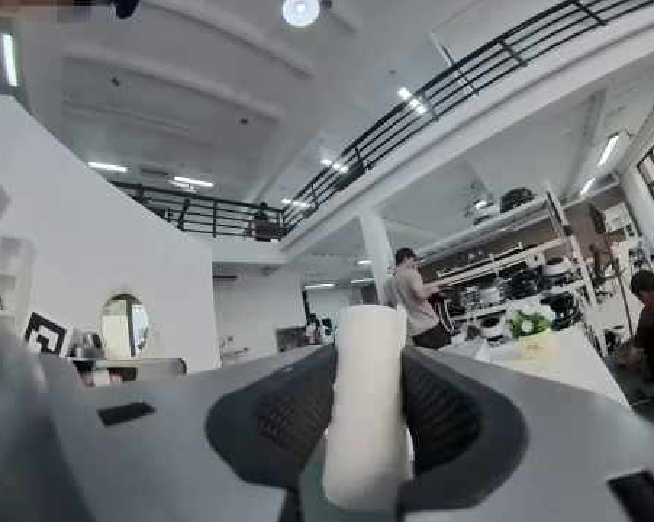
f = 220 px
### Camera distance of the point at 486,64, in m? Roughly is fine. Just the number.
1.57

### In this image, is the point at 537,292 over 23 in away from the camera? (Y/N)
Y

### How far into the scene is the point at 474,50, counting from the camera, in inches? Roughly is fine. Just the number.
67

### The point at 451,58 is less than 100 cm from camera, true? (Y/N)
N

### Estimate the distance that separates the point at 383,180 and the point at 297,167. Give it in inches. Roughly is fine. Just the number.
212

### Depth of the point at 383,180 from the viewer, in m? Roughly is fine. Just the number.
2.65

